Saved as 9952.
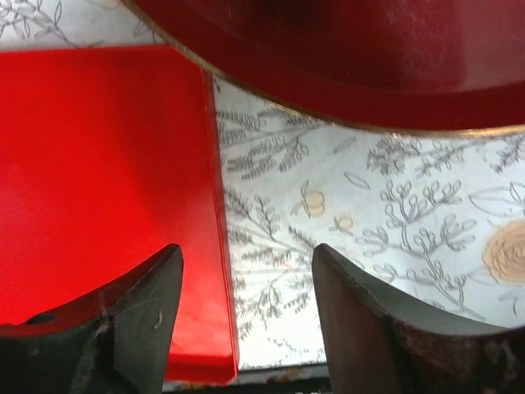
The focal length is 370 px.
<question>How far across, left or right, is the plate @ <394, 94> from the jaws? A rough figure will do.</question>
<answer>right by 6 cm</answer>
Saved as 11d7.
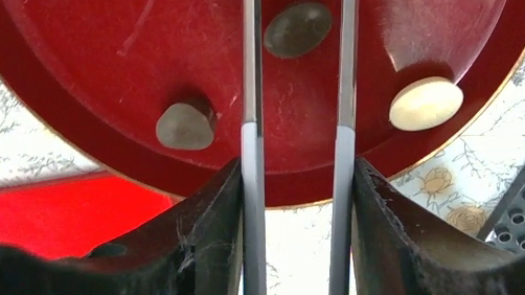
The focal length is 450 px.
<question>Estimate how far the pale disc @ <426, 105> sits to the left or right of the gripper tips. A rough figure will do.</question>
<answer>right by 7 cm</answer>
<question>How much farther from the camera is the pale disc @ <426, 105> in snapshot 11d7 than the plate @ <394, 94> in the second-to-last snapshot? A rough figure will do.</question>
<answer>11 cm</answer>
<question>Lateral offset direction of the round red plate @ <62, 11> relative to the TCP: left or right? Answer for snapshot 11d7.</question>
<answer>left</answer>
